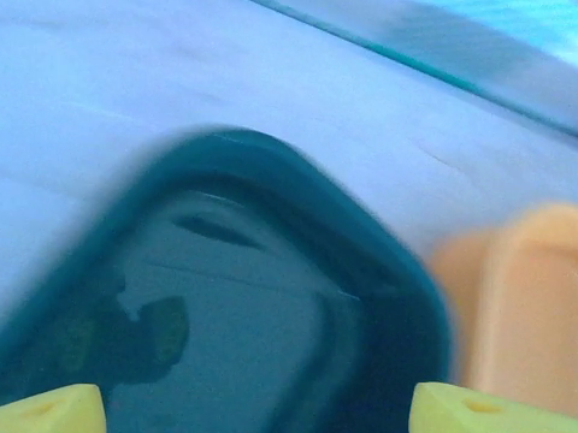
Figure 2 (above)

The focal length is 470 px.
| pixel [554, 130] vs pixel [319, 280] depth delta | 3.5 inches |
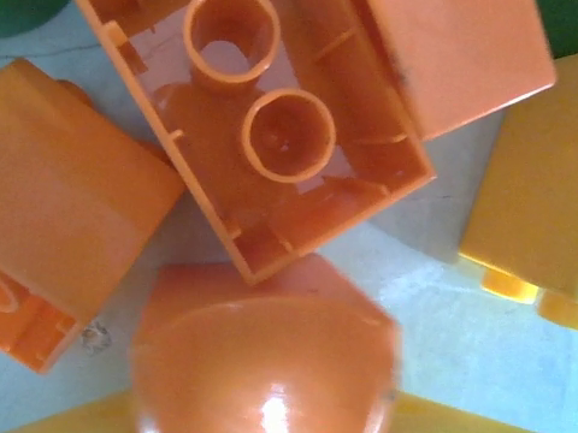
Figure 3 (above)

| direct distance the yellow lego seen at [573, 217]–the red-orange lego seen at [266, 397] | 2.1 inches |
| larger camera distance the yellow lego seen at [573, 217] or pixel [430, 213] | pixel [430, 213] |
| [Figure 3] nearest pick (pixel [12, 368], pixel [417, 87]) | pixel [417, 87] |
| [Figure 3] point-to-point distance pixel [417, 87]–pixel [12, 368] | 3.4 inches |
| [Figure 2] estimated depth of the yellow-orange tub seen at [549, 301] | 12.4 inches |
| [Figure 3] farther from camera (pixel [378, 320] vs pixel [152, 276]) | pixel [152, 276] |
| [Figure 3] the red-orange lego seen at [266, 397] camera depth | 2.3 inches |
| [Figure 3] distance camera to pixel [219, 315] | 2.4 inches |
